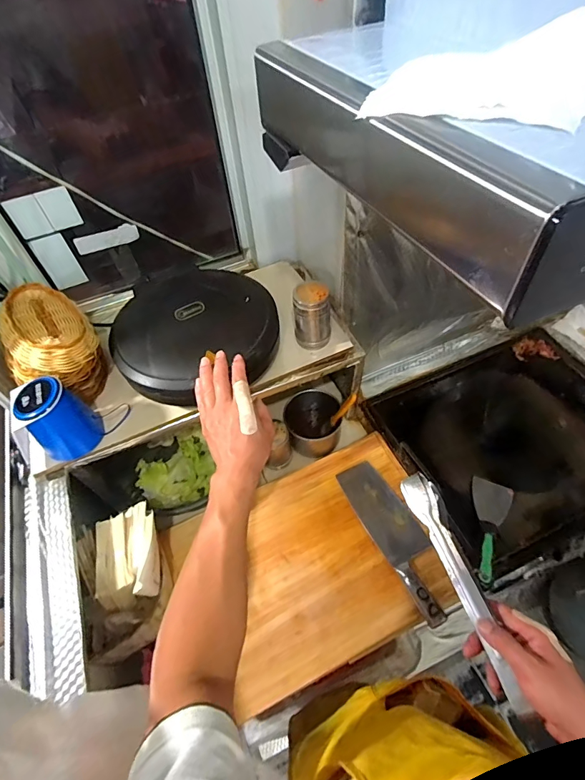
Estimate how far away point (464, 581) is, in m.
0.511
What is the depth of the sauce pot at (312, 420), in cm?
90.1
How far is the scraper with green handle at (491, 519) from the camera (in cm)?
76.1
